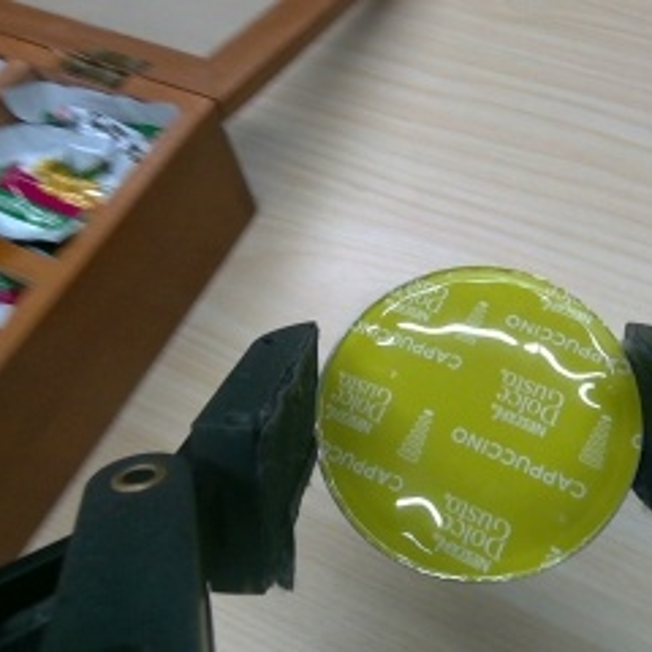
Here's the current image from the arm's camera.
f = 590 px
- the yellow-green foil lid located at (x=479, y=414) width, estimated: 4.5 centimeters
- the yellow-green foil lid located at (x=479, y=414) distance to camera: 7.9 centimeters
